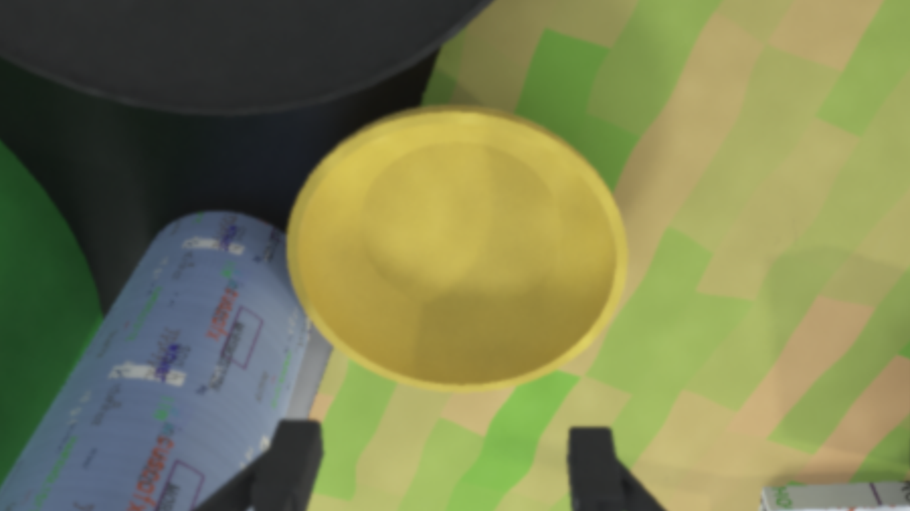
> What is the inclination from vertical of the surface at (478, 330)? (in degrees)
approximately 56°
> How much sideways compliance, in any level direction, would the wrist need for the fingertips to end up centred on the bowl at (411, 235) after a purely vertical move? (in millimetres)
approximately 14 mm
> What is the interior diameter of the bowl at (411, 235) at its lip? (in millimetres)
approximately 86 mm
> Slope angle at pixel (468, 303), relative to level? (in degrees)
approximately 3°
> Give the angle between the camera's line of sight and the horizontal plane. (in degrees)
approximately 56°
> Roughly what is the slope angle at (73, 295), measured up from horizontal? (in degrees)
approximately 87°
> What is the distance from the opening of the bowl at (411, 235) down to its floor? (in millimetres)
approximately 18 mm
